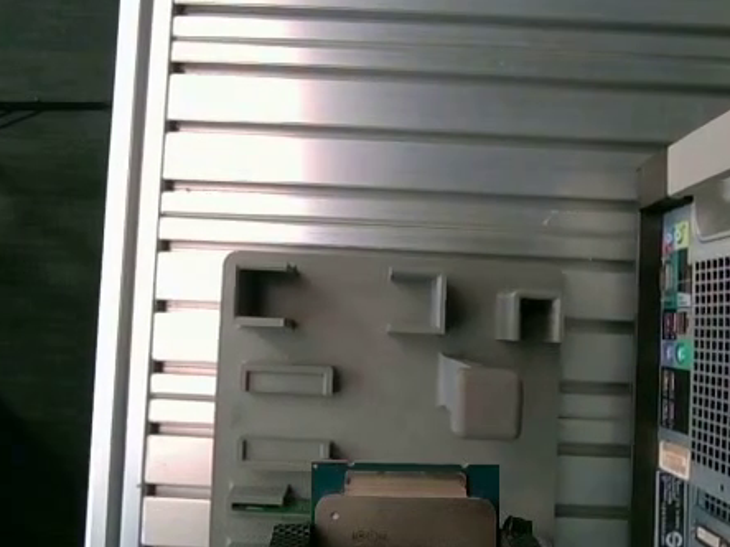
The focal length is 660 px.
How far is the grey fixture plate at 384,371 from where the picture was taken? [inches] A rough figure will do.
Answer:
16 inches
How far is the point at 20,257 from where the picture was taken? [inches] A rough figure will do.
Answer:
50 inches
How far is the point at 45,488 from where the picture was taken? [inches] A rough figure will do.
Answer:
49 inches
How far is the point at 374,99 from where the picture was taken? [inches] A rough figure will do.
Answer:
17 inches
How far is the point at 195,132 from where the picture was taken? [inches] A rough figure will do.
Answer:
17 inches
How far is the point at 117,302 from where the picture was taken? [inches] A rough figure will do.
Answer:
17 inches
